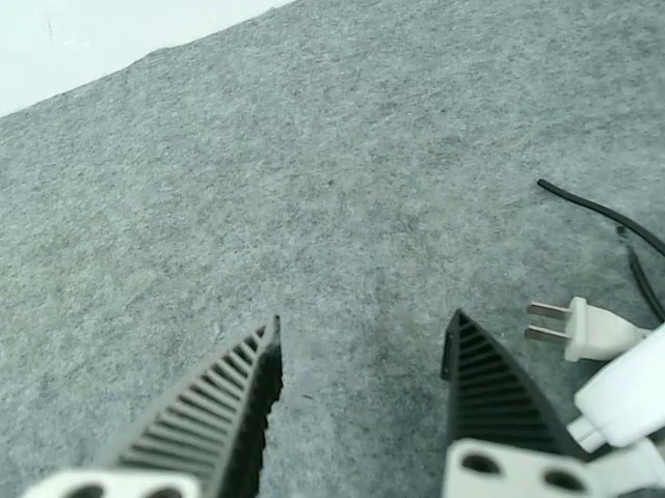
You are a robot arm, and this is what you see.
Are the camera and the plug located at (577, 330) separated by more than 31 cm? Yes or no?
no
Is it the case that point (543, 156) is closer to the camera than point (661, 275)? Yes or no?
no
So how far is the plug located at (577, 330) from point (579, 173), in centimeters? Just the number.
8.1
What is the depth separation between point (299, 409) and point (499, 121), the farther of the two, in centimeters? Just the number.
4.4
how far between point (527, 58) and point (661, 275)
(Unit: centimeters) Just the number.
12.8
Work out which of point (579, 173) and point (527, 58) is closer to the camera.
point (579, 173)
